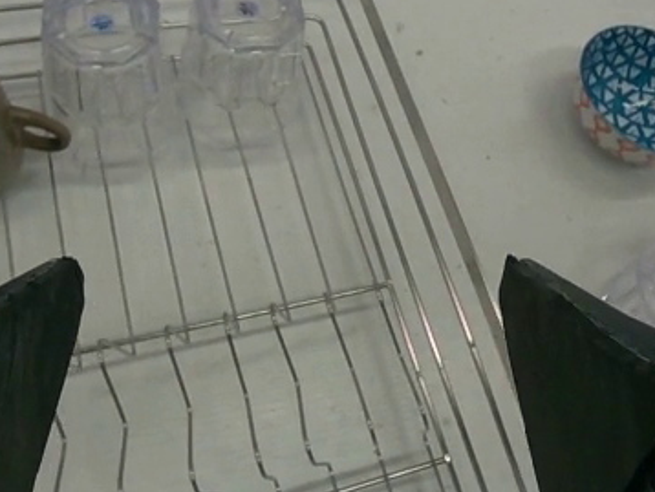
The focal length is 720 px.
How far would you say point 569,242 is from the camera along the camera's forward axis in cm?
52.4

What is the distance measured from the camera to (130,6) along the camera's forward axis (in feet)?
1.29

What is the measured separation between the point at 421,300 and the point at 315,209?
0.311 feet

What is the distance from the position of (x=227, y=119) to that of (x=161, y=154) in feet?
0.18

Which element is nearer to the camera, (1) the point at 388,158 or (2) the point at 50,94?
(2) the point at 50,94

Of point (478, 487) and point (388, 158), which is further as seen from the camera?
point (388, 158)

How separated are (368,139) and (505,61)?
5.91 inches

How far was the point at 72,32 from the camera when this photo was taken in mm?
379

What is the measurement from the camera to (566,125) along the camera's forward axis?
567mm

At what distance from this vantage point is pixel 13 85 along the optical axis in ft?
1.57

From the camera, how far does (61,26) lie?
1.241 feet

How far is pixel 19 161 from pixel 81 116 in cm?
4.9

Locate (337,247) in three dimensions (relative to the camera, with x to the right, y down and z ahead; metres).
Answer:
(0.007, 0.001, 0.485)

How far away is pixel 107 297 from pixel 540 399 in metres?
0.36

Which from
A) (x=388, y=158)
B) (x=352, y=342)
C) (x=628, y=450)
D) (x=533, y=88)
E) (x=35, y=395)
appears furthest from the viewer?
(x=533, y=88)

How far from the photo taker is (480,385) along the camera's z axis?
1.536 feet

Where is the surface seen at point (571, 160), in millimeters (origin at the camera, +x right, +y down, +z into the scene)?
(191, -68, 555)

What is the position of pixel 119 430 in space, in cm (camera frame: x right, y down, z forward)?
(-11.8, 10.4, 41.3)

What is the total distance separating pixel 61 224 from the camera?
0.45 m

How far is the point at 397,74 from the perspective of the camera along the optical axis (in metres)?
0.55

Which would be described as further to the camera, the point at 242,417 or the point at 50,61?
the point at 242,417

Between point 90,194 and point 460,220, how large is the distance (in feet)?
0.84

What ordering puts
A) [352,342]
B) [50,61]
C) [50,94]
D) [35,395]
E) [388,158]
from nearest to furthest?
1. [35,395]
2. [50,61]
3. [50,94]
4. [352,342]
5. [388,158]
